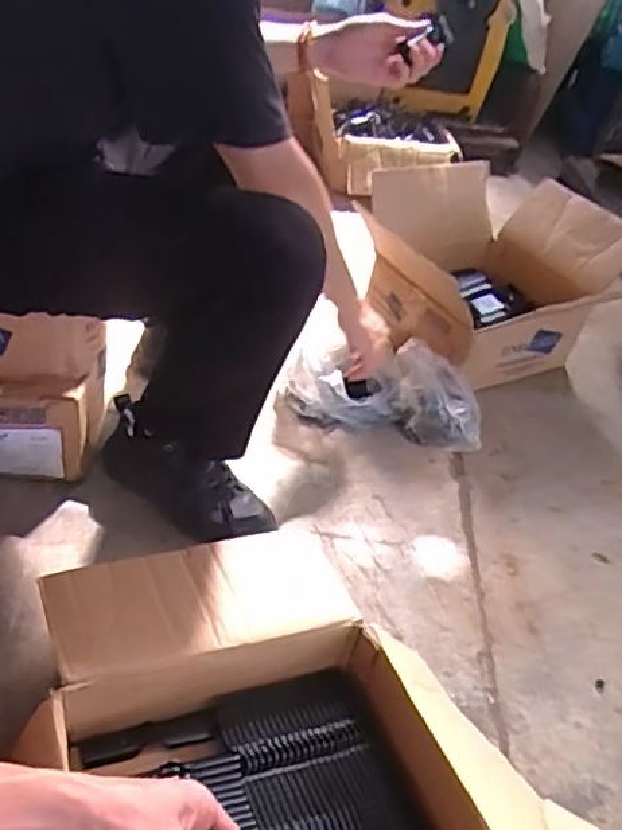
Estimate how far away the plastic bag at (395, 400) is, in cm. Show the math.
Edge pixels: (287, 371), (480, 411)
Real size ≈ 32.0 cm
Size in the image = √((480 - 287)² + (411 - 371)²) = 197 px
Focal length ≈ 760 px
Depth = focal length × real size / size in the image = 760 × 32.0 / 197 = 123.5 cm
